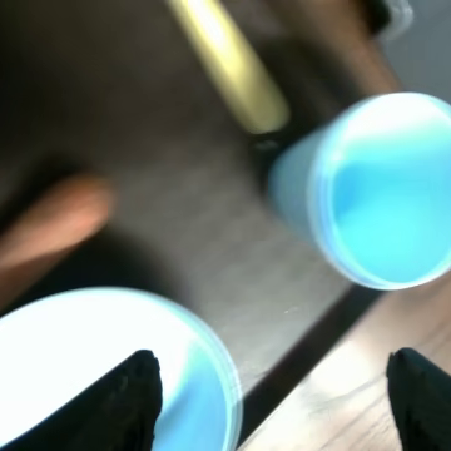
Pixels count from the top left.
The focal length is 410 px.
Query: In the left-right direction, how far is the small pale blue bowl at column 377, row 183 from the fingers, in centimetres? Number only. Positive means right.
Result: +5.6
Query: How far does the hand need to go straight ahead to be even with the small pale blue bowl at column 377, row 183, in centimetres? Number only.
Result: 13.1
